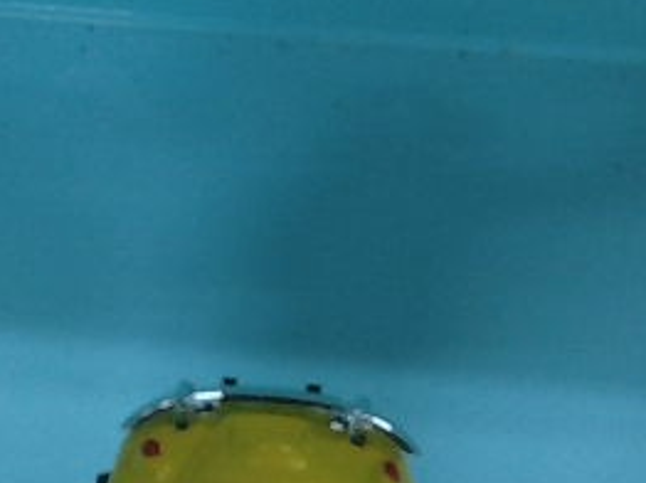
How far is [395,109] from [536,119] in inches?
0.98

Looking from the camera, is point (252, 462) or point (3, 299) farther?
point (3, 299)

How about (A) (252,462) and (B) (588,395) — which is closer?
(A) (252,462)

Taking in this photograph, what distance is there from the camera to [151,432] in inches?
6.01

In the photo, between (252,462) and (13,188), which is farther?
(13,188)

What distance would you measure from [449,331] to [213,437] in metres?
0.076

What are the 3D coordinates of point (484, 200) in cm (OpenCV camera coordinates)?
(2.9, -0.7, 21.4)

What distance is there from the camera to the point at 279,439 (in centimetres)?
15.2

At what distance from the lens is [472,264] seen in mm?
215

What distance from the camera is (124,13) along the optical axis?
20.7 centimetres

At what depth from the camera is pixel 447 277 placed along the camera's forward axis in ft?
0.705

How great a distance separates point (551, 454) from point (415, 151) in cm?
6.2

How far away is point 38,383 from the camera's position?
0.213 meters

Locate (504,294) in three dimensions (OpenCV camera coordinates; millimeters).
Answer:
(33, 10, 216)

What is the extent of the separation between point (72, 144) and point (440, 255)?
0.232 ft

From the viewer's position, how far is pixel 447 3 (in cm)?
17.9

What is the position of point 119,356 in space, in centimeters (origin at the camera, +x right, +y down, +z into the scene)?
(-3.9, 2.2, 21.3)

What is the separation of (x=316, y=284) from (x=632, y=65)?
6.7cm

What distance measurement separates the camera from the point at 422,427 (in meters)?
0.217

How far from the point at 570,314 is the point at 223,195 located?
0.221 feet

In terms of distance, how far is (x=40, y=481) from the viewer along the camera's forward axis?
0.704 feet
